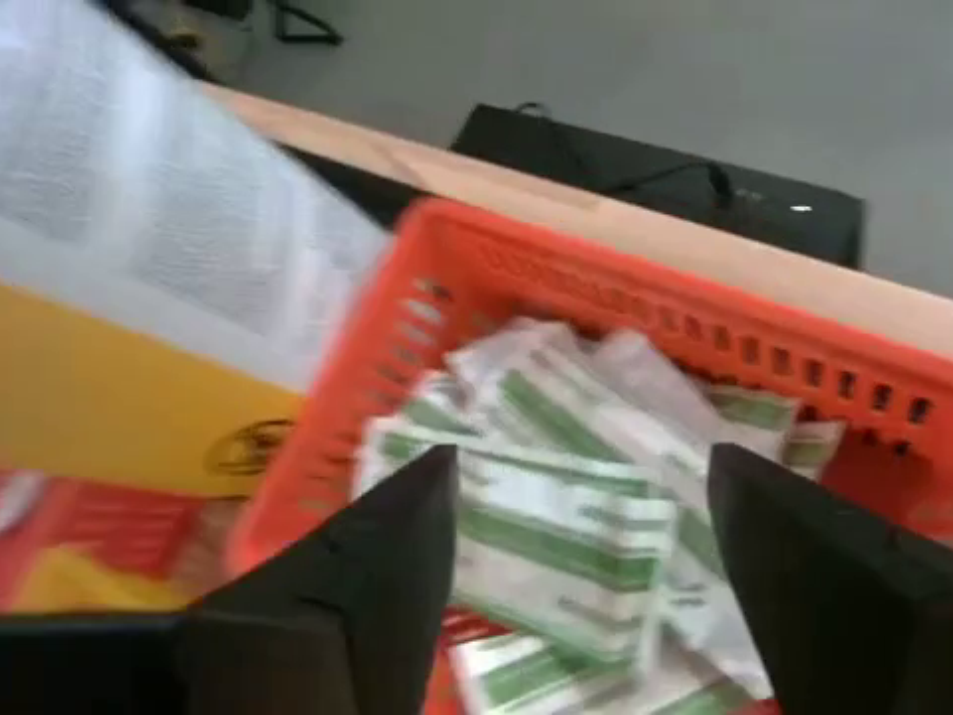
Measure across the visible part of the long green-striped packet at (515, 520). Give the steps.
Physical size ≈ 3.9 cm
Edges: (496, 621), (530, 450)
Size in pixels = √((530 − 496)² + (621 − 450)²) = 174 px
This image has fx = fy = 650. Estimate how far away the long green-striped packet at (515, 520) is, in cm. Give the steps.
Depth = focal length × physical size ÷ size in pixels = 650 × 3.9 ÷ 174 = 14.6 cm
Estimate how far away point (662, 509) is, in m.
0.14
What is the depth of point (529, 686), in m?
0.13
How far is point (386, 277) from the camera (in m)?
0.17
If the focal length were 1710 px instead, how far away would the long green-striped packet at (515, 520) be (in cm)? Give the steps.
Depth = focal length × physical size ÷ size in pixels = 1710 × 3.9 ÷ 174 = 38.3 cm
